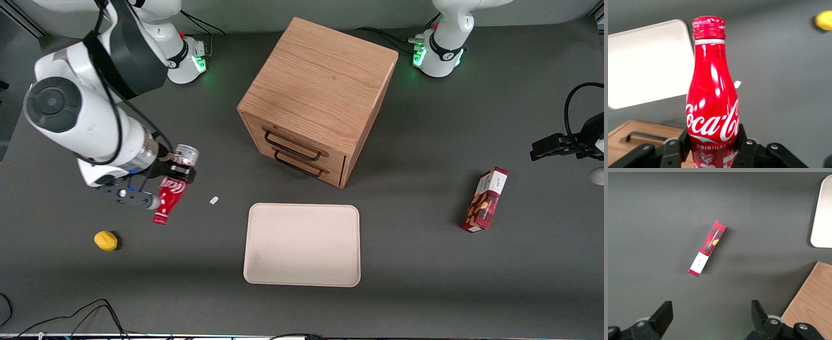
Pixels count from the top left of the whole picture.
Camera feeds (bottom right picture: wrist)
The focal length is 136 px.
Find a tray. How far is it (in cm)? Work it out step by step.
Pixel: (822, 217)
Edges: (820, 185), (820, 247)
Apparent size = 247 − 185 = 62 px
Physical size ≈ 23.6 cm
Distance from the camera = focal length × physical size ÷ apparent size = 136 × 23.6 ÷ 62 = 51.8 cm
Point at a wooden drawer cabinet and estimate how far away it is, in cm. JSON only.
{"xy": [811, 302], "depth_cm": 51.8}
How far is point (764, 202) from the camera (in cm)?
50.9
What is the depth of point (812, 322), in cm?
49.1
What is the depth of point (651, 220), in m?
0.52
